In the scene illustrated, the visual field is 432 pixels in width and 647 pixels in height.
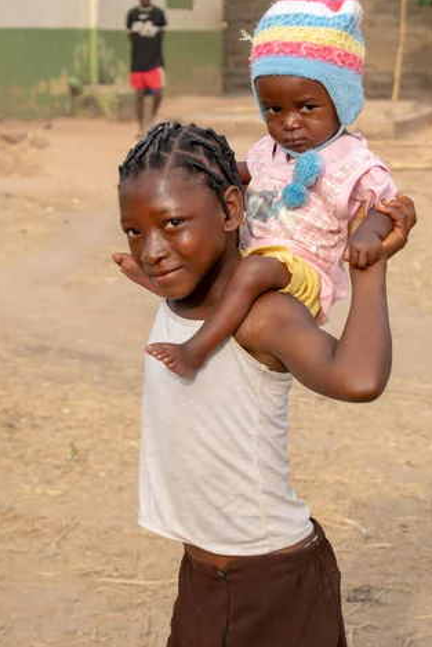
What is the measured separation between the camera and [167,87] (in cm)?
1669

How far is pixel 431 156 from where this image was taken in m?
11.1

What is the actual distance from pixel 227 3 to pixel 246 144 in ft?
26.2

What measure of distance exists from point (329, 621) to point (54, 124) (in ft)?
40.4

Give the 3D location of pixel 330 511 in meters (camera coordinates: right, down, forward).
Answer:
(0.40, 0.65, 4.29)

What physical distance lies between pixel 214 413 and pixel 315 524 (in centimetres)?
32

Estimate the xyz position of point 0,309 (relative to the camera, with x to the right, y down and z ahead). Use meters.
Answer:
(-1.24, -0.08, 7.04)

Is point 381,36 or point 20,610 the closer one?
point 20,610

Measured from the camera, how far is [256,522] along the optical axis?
206cm

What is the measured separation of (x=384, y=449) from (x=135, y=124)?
33.2ft

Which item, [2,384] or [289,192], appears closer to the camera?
[289,192]

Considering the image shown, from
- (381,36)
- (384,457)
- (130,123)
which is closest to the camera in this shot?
(384,457)

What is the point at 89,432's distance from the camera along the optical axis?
16.4ft

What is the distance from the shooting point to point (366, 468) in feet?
15.3

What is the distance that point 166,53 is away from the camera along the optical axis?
16555 millimetres

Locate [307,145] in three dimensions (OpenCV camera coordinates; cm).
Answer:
(16, -31, 216)

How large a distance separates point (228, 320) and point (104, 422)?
3.24m

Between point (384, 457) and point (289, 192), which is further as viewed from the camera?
point (384, 457)

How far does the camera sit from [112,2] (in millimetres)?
15258

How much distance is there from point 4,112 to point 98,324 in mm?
7465

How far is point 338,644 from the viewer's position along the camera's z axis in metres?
2.15

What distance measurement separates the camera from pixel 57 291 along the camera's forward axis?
24.3ft

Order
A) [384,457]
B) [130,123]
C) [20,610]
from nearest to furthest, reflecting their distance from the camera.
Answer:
[20,610] → [384,457] → [130,123]
